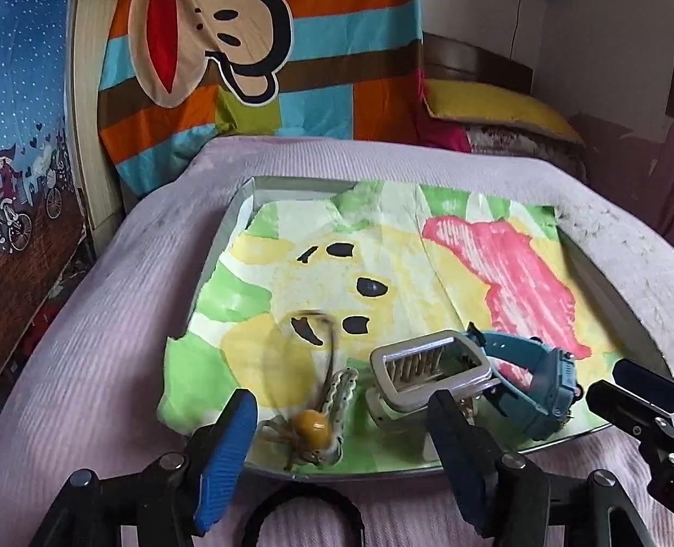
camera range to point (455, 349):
16 cm
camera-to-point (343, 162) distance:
39 cm
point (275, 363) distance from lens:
17 cm
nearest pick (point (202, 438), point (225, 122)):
point (202, 438)
